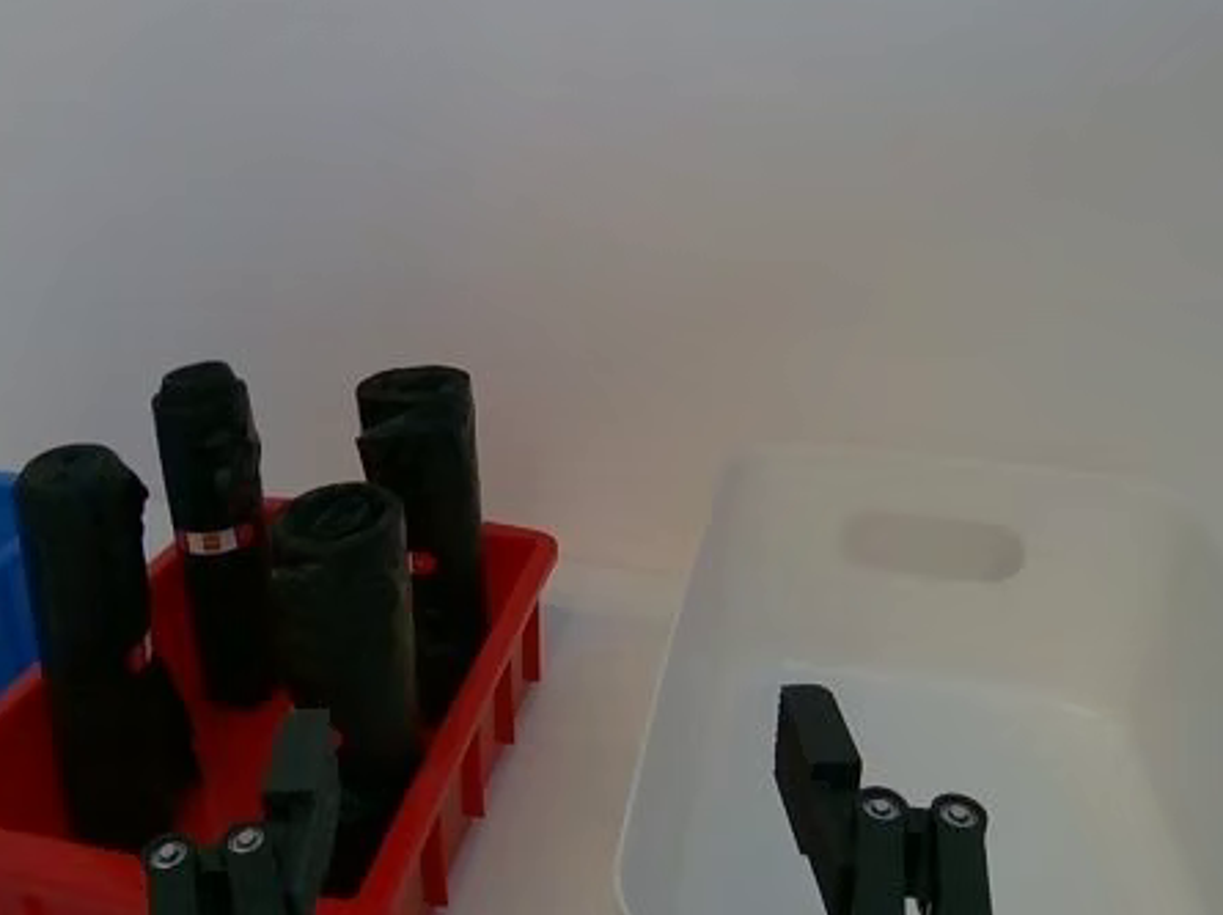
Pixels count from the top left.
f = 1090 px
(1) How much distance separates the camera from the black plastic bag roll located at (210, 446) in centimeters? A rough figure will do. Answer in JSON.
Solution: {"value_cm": 45}
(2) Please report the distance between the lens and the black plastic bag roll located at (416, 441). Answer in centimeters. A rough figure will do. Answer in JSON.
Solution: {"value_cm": 43}
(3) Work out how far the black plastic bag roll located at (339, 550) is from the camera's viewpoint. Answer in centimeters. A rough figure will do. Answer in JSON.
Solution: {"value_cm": 33}
